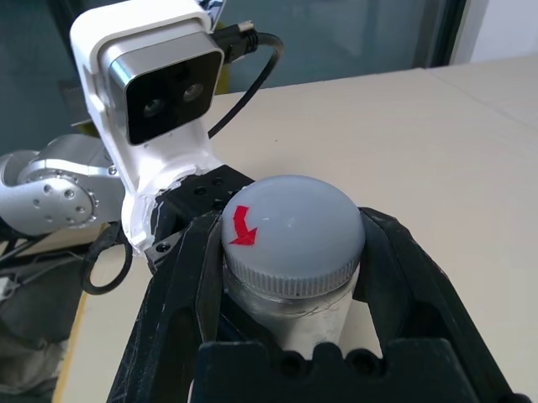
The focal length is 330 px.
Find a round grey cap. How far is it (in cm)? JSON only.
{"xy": [294, 230], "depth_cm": 11.5}
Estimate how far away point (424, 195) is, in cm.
37.9
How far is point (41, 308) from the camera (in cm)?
101.9
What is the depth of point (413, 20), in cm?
143.8
